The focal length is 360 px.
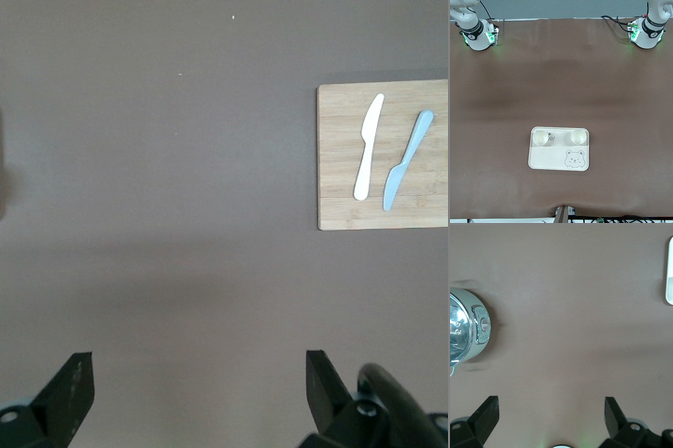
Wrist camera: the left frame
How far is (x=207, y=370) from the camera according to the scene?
0.654 m

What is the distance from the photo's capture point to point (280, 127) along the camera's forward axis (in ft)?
1.982

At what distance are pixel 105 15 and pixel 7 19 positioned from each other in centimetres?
16.9

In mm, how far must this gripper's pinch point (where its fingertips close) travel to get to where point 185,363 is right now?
531

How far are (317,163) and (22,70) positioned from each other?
52.6 cm

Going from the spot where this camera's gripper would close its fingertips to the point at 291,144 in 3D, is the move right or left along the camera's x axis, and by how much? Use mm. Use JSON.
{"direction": "right", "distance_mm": 125}

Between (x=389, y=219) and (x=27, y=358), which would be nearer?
(x=389, y=219)

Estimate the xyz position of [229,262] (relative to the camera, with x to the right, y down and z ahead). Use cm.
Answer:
(0.9, 6.6, 63.1)

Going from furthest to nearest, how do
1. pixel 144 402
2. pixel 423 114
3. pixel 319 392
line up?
pixel 144 402
pixel 423 114
pixel 319 392

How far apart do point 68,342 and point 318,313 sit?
45.8 centimetres

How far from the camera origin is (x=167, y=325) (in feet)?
2.128

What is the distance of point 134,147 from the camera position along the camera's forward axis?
61.8 cm

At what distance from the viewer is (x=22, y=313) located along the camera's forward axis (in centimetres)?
65.9

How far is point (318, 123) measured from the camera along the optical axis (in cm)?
59.1

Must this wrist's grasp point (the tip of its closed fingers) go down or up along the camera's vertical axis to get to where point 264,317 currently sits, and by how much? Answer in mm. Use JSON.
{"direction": "down", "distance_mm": 104}

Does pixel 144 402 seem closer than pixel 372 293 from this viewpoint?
No

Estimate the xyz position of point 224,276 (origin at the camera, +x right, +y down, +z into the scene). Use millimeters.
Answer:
(1, 93, 635)

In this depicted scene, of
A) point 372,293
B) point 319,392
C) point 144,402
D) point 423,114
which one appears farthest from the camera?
point 144,402

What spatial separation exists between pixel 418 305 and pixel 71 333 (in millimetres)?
623

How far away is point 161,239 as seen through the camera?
63.3 cm

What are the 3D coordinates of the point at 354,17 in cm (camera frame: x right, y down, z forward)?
(21.2, -33.5, 58.1)

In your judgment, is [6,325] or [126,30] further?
[6,325]

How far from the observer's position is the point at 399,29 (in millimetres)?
580

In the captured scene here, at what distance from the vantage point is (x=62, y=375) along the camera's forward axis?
0.128m

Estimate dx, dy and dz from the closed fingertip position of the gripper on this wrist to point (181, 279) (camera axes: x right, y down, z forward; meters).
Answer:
(-0.064, 0.038, 0.475)

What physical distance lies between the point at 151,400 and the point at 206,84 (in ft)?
1.887

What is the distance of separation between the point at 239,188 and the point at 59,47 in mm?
387
